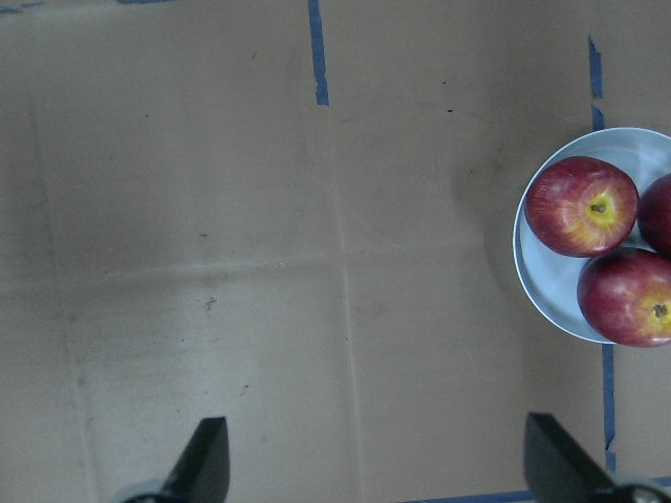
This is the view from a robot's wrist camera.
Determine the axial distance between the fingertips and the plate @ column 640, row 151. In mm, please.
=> 268 millimeters.
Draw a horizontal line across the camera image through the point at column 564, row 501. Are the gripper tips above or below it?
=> Above.
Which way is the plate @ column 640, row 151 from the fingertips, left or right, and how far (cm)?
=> Right 24.3 centimeters.
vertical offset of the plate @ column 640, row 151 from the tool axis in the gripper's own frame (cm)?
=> Up 11.7 centimeters.
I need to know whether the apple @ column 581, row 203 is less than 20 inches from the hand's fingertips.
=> Yes.
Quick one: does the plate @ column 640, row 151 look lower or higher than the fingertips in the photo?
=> Higher.
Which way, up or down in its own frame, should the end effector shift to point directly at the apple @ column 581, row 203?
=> Up.
